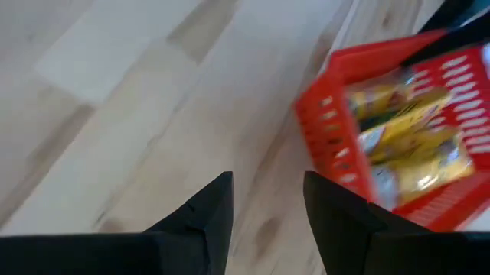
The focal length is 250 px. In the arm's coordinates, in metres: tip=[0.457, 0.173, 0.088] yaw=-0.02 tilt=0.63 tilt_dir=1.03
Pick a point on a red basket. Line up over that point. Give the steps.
Red basket: at (462, 76)
Where the gripper would land: (224, 180)
Offset right in the picture ≈ 0.190 m
Offset up in the picture ≈ 0.088 m
Picture right, in the arm's axes = (cos(yaw), sin(yaw)) = (cos(-0.02), sin(-0.02)) = (1.000, -0.020)
Picture up, in the arm's axes = (-sin(yaw), cos(yaw)) = (0.020, 1.000)
Move = offset right × picture right + offset up × picture up = 0.190 × (1.000, -0.020) + 0.088 × (0.020, 1.000) = (0.192, 0.084) m
Goal = tip + move = (0.457, 0.173) + (0.192, 0.084) = (0.649, 0.257) m
Distance to move = √(0.192² + 0.084²) = 0.210 m
Already lined up (within 0.02 m)? 0.210 ≥ 0.02, so no
